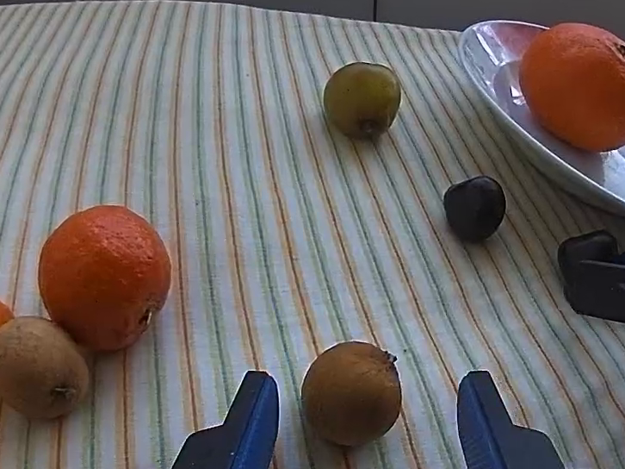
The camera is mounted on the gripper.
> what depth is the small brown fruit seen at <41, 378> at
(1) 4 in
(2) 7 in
1
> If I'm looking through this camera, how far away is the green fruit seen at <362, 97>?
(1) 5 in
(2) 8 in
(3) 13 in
2
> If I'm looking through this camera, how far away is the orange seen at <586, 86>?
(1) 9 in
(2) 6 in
1
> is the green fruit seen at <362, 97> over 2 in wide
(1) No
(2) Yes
1
